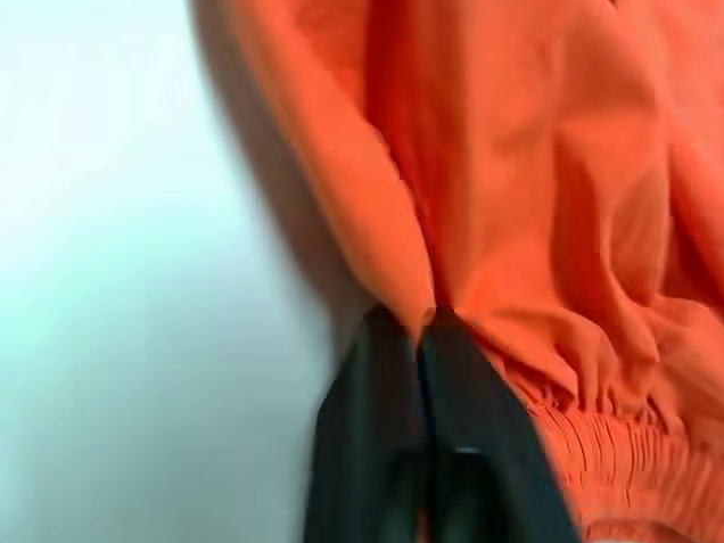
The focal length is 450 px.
The shorts @ (x=422, y=304) or the elastic waistband @ (x=601, y=435), farther from camera? Answer: The elastic waistband
distance from camera to pixel (x=500, y=142)? Answer: Approximately 0.088 metres
Please tell me whether pixel (x=639, y=482) or pixel (x=406, y=196) is farther from the camera. Answer: Pixel (x=639, y=482)
